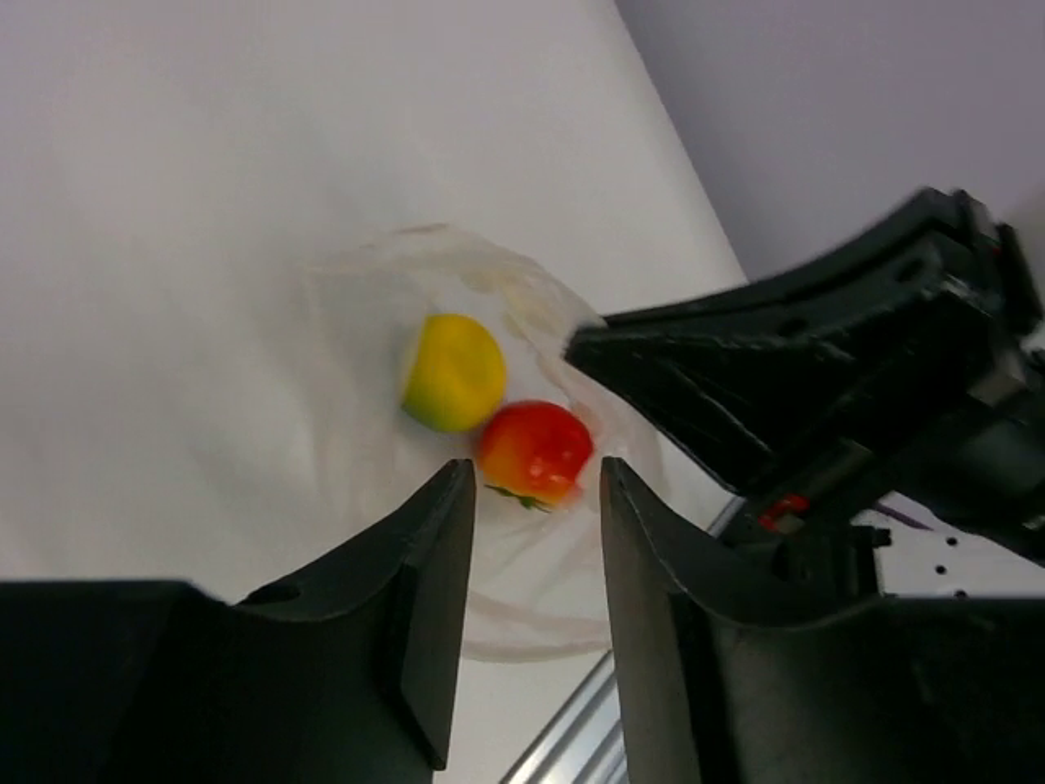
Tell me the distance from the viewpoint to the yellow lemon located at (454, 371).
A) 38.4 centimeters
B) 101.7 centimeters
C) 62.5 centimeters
A
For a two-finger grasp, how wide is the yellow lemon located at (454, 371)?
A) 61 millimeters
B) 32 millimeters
A
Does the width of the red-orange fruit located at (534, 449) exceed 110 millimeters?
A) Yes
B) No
B
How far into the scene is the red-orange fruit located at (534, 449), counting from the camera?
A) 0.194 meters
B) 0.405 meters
B
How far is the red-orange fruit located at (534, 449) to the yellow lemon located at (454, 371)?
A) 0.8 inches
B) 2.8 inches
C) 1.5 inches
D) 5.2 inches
B
